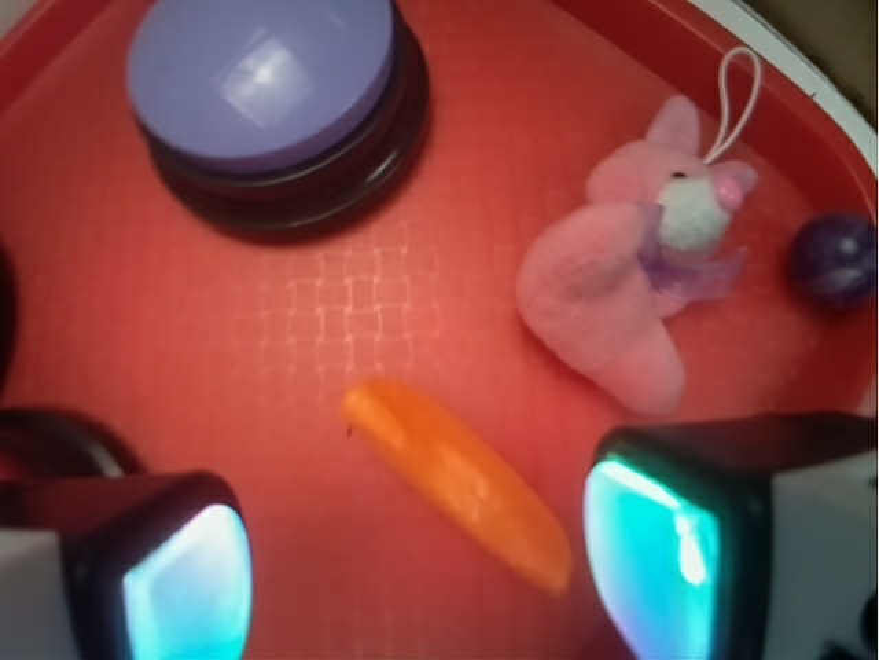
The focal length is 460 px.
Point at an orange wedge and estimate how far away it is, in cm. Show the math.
Location: (462, 480)
Edges: (356, 385), (571, 570)
Span in pixels = √((571 − 356)² + (570 − 385)²) = 284 px
Real span ≈ 5.9 cm
Depth = focal length × real span / span in pixels = 460 × 5.9 / 284 = 9.6 cm
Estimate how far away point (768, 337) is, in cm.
12.4
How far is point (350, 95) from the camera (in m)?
0.106
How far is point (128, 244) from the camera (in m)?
0.137
